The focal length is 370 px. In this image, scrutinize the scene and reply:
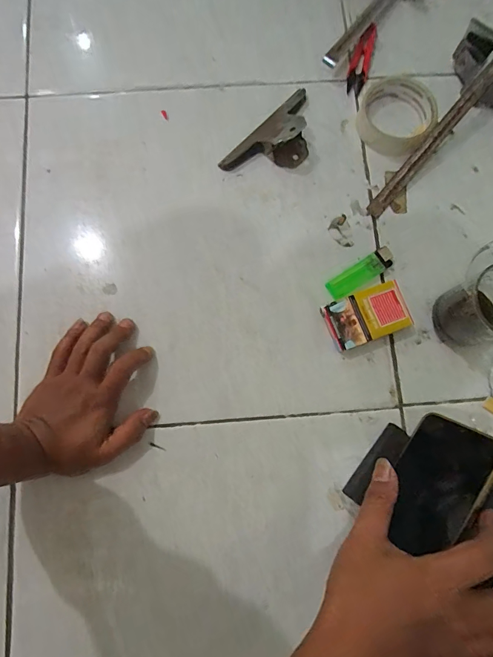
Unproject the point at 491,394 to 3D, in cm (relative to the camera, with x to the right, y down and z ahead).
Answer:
(25.9, 6.9, 39.3)

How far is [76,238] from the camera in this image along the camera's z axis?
0.416 m

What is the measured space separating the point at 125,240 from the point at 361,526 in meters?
0.362

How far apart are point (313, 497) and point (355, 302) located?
202 mm

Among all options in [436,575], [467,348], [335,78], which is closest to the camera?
[436,575]

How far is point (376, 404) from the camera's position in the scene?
0.389 metres

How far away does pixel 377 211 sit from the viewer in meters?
0.427

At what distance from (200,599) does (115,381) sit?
8.80 inches

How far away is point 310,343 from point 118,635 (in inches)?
13.14

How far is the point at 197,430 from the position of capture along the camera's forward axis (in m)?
0.385

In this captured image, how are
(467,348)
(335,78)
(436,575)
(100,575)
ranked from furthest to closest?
(335,78), (467,348), (100,575), (436,575)

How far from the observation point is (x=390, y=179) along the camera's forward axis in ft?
1.404

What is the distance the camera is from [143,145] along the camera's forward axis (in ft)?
1.451

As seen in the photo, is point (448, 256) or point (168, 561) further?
point (448, 256)

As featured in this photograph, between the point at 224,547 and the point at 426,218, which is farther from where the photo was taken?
the point at 426,218

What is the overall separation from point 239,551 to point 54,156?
47.2cm

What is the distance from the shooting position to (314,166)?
0.435 m

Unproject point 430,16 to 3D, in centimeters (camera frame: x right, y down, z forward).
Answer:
(24.1, -40.8, 48.6)

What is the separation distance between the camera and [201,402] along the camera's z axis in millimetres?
390

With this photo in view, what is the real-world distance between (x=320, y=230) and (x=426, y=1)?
1.153ft

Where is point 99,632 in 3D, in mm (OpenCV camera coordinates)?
(-138, 285, 348)

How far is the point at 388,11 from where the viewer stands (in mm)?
466
